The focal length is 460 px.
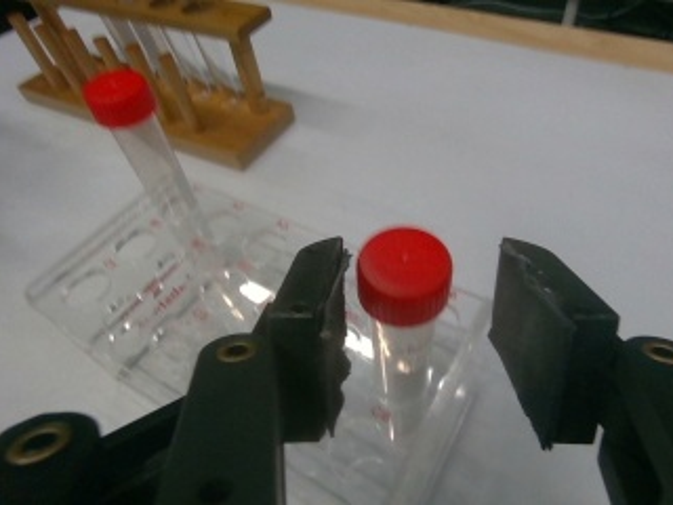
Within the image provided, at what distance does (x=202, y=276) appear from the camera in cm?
17.8

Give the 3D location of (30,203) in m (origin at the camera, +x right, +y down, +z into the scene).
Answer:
(-0.209, -0.034, 0.330)

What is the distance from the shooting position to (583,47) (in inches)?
16.46

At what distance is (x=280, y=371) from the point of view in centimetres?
7.5

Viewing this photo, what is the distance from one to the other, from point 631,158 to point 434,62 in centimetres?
18.4

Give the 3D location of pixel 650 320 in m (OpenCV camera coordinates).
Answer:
(0.156, 0.034, 0.213)

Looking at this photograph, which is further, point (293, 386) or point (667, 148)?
point (667, 148)

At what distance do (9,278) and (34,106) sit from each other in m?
0.204

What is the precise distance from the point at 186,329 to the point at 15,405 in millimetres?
129

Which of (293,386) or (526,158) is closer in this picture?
(293,386)

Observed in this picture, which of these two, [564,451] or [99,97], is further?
[564,451]

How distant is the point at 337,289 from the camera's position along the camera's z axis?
0.085m

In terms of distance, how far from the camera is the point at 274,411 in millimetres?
59

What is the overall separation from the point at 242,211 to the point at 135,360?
0.070 meters

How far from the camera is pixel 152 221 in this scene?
0.197 meters

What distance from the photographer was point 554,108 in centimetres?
33.2

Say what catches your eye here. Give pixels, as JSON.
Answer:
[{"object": "red-capped tube", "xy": [404, 276]}]

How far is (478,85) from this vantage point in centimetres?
36.2
